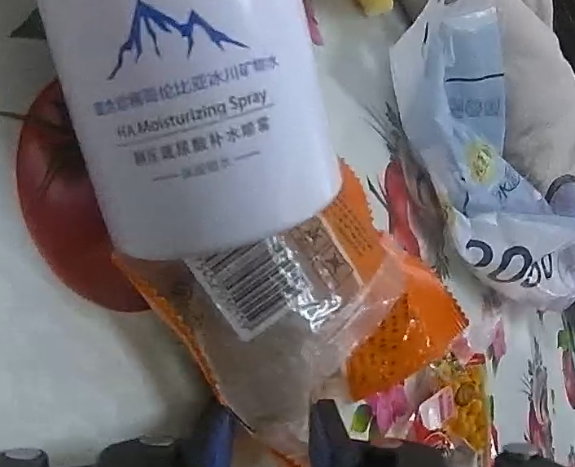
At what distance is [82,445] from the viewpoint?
0.417 feet

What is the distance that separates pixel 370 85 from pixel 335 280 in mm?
179

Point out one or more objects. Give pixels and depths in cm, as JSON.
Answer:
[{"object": "white moisturizing spray can", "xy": [176, 6], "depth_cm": 10.7}, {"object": "orange snack packet", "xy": [274, 323], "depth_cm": 14.5}]

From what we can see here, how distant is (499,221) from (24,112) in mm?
271

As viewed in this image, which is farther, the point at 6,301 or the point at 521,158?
the point at 521,158

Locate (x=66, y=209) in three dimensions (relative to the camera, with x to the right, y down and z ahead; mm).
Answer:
(-53, -6, 141)

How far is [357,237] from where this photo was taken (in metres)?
0.171

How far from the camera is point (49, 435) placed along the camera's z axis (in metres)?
0.121

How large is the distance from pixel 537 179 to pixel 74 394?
0.441 meters

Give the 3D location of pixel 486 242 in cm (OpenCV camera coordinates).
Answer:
(11.1, 0.4, 32.9)

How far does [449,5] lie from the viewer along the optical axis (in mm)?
323

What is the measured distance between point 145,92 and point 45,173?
0.042 m

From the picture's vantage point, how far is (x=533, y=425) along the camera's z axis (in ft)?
1.434

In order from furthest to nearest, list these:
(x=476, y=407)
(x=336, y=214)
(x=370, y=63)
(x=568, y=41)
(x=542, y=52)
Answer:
(x=568, y=41) → (x=542, y=52) → (x=370, y=63) → (x=476, y=407) → (x=336, y=214)

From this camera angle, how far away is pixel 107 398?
0.450ft

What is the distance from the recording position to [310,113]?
130 millimetres

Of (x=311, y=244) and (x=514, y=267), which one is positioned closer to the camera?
(x=311, y=244)

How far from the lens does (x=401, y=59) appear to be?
0.279m
